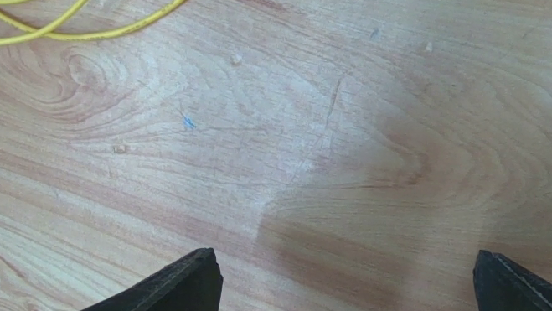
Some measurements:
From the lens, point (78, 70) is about 7.3 inches away.
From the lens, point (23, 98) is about 7.7 inches away.
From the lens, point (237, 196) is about 6.7 inches away.
